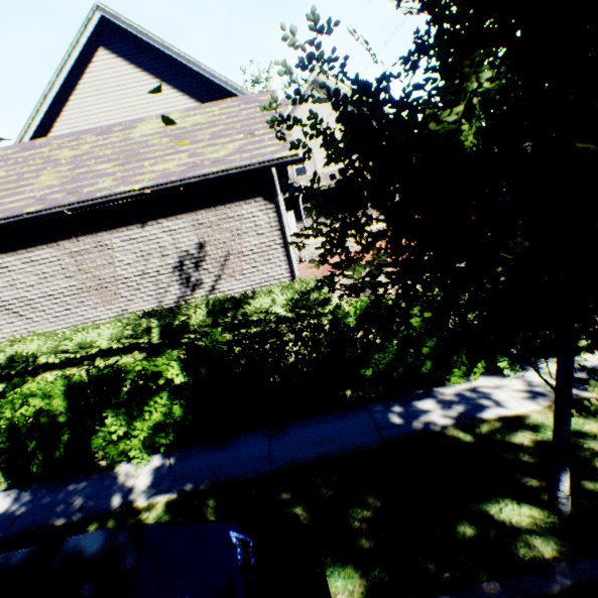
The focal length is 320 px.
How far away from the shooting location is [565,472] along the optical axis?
10.2ft

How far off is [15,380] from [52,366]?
299 centimetres

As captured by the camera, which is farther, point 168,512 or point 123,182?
point 123,182

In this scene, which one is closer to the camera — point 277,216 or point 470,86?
point 470,86

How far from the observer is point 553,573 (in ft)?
9.17

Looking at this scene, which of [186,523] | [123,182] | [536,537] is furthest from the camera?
[123,182]

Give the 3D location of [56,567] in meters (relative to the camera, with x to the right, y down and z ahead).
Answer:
(-1.67, 1.86, 2.22)

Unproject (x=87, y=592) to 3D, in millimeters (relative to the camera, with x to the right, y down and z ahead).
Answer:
(-1340, 1862, 2028)

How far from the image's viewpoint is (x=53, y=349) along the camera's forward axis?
26.6 ft

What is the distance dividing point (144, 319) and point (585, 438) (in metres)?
8.80

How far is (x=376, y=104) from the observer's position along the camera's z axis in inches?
68.3

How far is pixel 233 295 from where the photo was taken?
27.9 ft

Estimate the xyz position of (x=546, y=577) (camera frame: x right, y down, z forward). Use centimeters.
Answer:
(221, 250, 278)

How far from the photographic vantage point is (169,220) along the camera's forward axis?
8422mm

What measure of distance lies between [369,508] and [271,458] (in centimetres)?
175

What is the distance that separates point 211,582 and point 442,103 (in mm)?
3594

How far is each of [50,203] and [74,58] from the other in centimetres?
946

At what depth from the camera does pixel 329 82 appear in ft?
77.1

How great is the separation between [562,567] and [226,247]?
26.9 ft

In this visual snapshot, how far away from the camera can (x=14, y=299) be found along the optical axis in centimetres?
862

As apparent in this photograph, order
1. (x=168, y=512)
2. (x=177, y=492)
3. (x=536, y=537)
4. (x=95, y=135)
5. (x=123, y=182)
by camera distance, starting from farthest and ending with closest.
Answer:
1. (x=95, y=135)
2. (x=123, y=182)
3. (x=177, y=492)
4. (x=168, y=512)
5. (x=536, y=537)

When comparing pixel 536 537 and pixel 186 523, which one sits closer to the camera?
pixel 186 523

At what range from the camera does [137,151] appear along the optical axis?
29.5 ft
